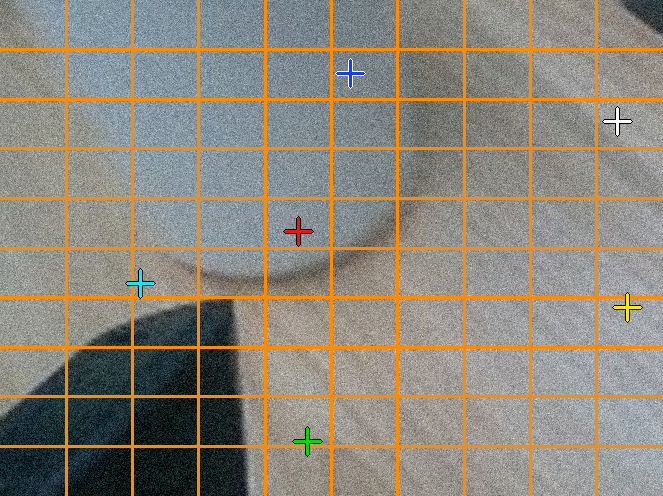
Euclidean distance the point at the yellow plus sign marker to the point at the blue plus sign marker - 0.07 meters
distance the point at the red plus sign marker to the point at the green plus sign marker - 0.04 meters
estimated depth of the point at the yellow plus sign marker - 0.21 meters
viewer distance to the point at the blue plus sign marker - 0.20 meters
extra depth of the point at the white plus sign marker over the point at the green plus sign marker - 0.04 meters
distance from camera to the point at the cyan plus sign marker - 0.24 meters
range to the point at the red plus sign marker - 0.22 meters
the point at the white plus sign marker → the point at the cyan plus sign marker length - 0.12 meters
